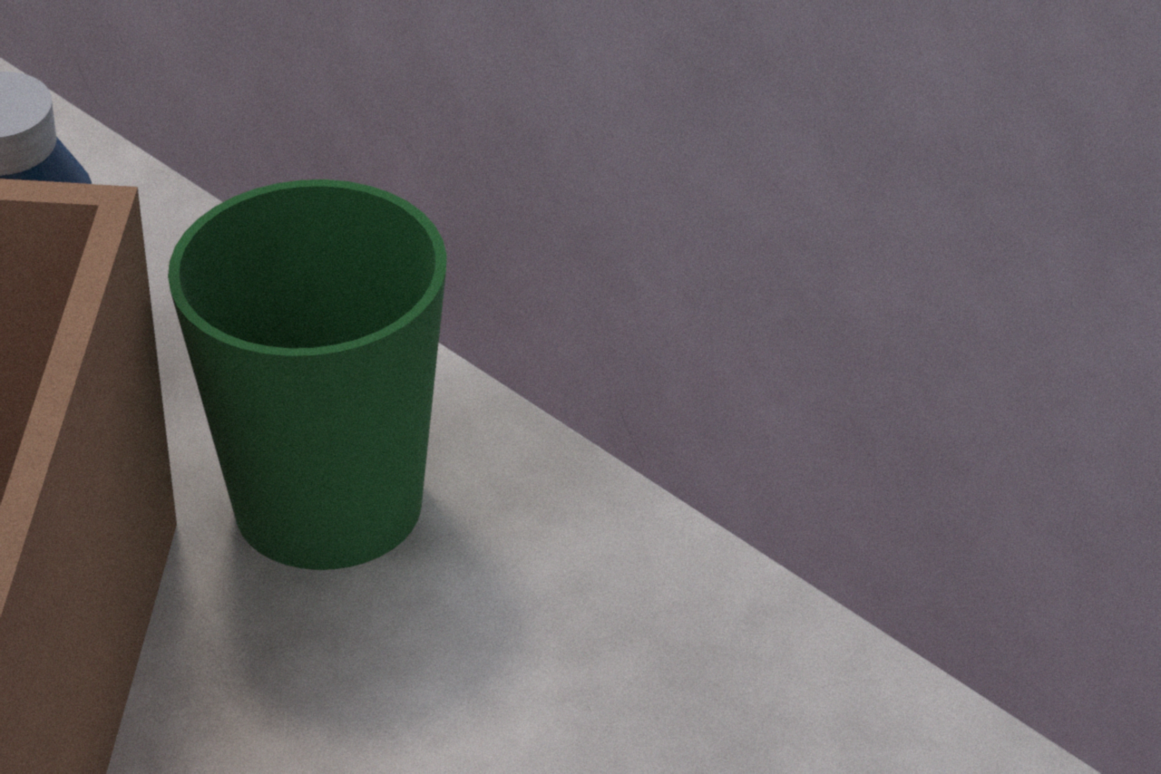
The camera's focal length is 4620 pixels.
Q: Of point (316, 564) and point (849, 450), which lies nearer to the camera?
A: point (316, 564)
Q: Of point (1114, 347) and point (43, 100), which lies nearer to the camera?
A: point (43, 100)
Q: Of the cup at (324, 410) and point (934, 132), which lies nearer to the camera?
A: the cup at (324, 410)
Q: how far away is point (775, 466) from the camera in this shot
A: 166 centimetres
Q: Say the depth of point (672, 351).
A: 168 centimetres
